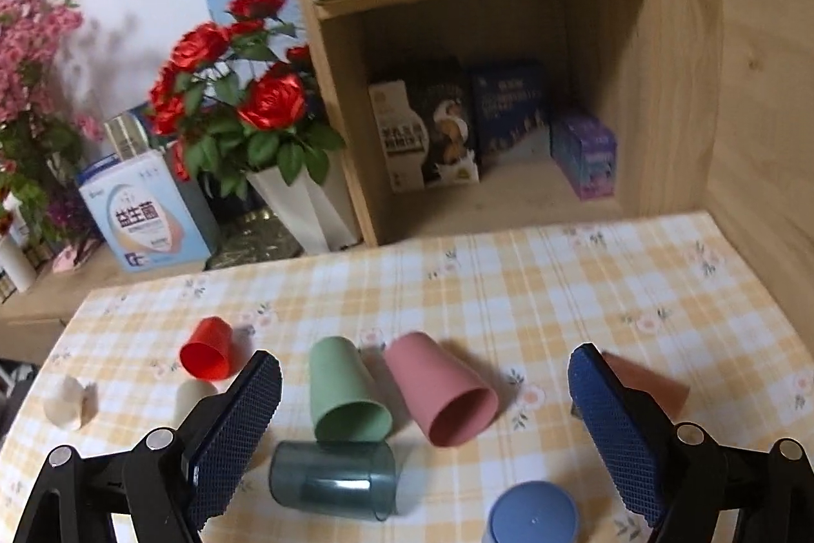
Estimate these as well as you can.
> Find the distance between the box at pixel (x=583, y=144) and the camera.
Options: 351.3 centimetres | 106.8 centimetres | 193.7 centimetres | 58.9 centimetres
58.9 centimetres
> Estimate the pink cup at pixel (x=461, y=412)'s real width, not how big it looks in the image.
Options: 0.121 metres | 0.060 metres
0.060 metres
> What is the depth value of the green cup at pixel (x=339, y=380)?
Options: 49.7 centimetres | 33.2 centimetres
33.2 centimetres
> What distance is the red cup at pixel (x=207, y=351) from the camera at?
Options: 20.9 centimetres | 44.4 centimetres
44.4 centimetres
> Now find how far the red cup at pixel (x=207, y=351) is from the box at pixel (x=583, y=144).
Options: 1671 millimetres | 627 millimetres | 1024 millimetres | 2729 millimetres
627 millimetres
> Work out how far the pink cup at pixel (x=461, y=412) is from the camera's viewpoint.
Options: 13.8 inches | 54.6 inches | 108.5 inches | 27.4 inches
13.8 inches
